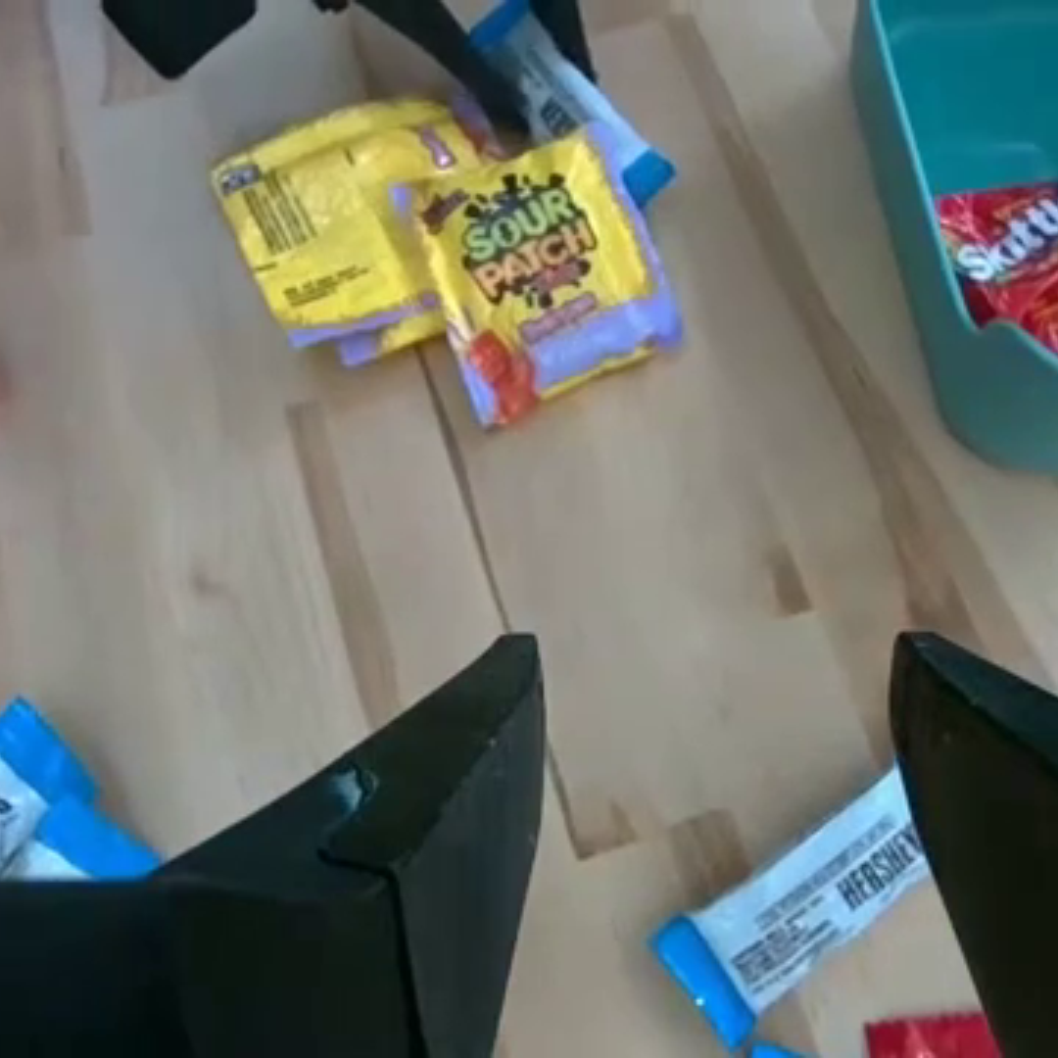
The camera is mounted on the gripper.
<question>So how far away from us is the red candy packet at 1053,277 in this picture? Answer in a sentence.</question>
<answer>The camera sees the red candy packet at 1053,277 at a depth of 0.303 metres.</answer>
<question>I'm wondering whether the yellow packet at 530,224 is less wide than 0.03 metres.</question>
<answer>No.</answer>
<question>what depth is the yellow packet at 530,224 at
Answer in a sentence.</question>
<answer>From where the picture was taken, the yellow packet at 530,224 is about 0.288 metres away.</answer>
